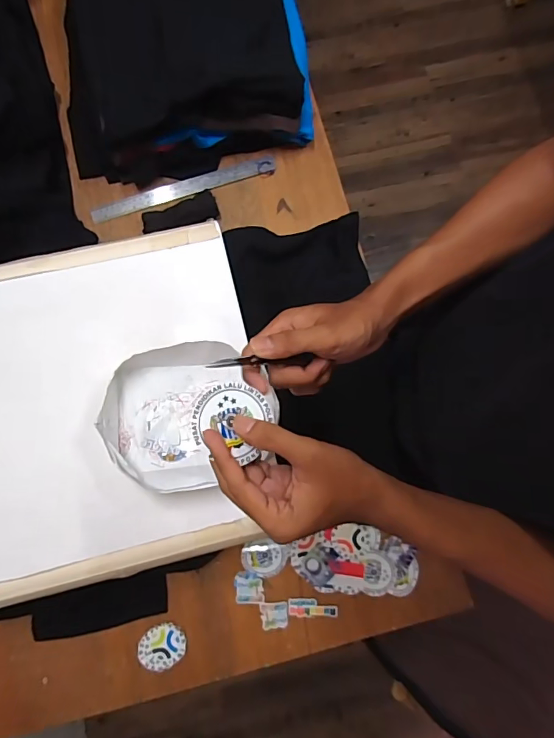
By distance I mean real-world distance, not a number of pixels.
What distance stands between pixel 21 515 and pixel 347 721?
4.472ft

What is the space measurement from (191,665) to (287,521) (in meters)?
0.461

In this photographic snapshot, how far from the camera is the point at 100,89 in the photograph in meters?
0.689

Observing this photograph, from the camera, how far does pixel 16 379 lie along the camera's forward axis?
0.532 meters

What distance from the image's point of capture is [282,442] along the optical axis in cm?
33.6

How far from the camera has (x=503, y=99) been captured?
173.0 cm

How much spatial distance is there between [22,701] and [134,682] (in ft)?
0.519

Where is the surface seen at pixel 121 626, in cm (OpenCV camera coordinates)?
(-23.3, 37.6, 65.3)

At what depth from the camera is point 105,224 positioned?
74.3 cm

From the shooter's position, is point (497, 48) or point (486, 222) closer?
point (486, 222)

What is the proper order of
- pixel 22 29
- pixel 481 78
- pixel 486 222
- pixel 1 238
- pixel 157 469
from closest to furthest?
pixel 486 222 < pixel 157 469 < pixel 1 238 < pixel 22 29 < pixel 481 78

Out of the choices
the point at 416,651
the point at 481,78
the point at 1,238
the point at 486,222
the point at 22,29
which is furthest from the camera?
the point at 481,78

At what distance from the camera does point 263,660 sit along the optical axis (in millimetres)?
643

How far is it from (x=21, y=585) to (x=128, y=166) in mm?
628

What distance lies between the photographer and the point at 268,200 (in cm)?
76.5

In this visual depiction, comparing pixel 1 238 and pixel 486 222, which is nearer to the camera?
pixel 486 222

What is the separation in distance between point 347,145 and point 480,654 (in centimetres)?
157.2

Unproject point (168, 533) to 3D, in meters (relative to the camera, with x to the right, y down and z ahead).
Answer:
(-0.129, 0.188, 0.514)

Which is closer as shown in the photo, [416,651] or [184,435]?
[184,435]

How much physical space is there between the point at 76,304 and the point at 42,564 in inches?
12.08

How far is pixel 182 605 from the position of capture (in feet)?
2.154

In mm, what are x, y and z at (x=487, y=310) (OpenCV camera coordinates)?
(182, -53, 403)

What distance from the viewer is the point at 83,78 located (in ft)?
2.352
